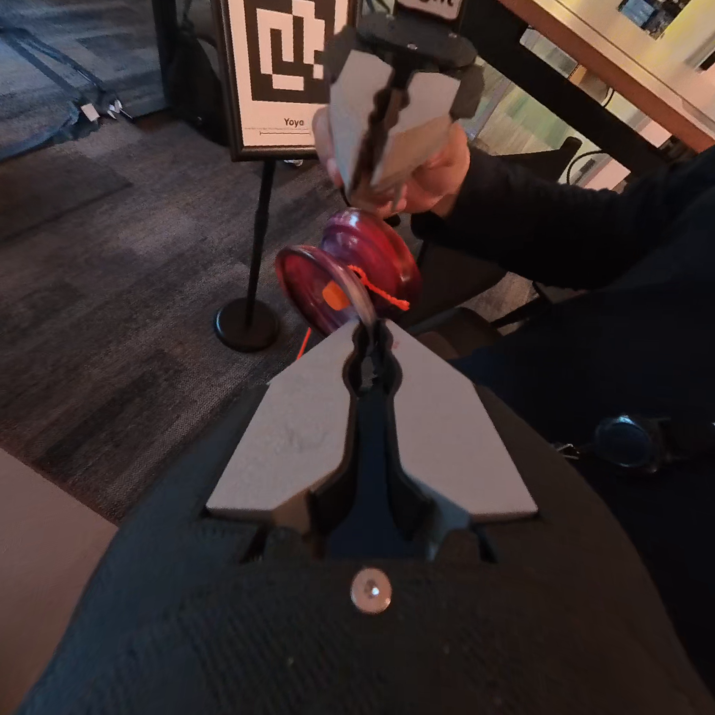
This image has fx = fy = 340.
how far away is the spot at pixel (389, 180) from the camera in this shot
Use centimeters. approximately 14.9cm
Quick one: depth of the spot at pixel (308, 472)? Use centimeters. approximately 7.2cm
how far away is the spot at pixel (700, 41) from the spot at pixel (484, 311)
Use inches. approximately 86.3in
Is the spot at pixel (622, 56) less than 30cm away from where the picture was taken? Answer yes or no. no
